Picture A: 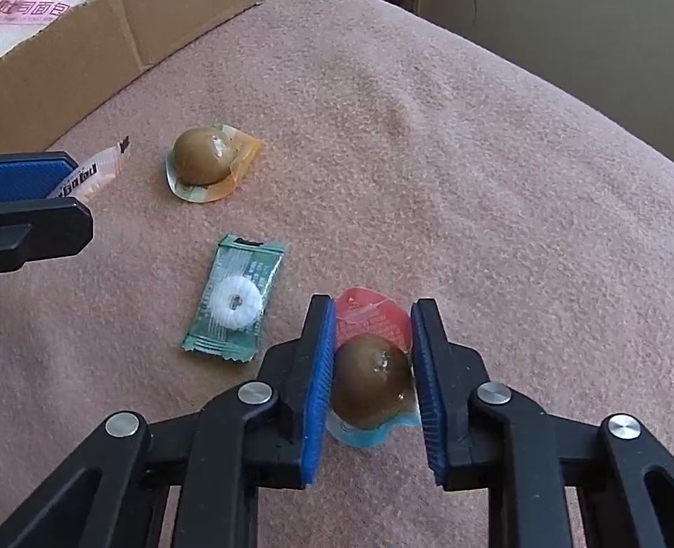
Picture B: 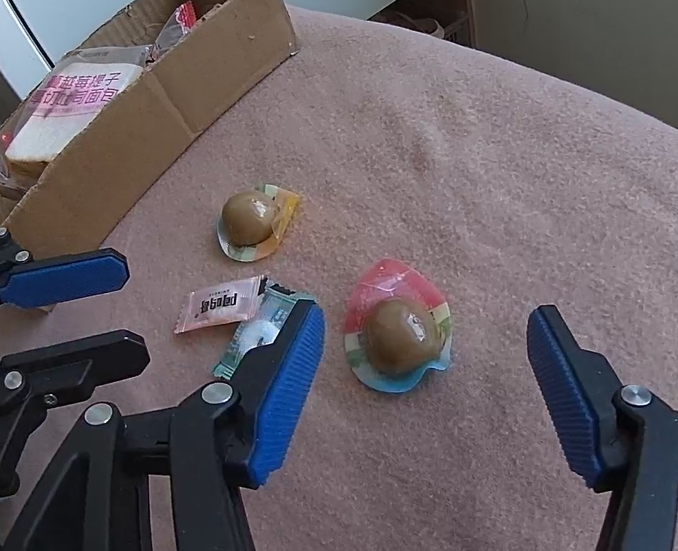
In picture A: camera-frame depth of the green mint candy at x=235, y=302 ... 0.141 m
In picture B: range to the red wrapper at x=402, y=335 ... 0.135 m
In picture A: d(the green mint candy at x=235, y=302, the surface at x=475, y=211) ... 0.093 m
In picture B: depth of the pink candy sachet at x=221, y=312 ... 0.175 m
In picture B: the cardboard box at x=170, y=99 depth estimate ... 0.213 m
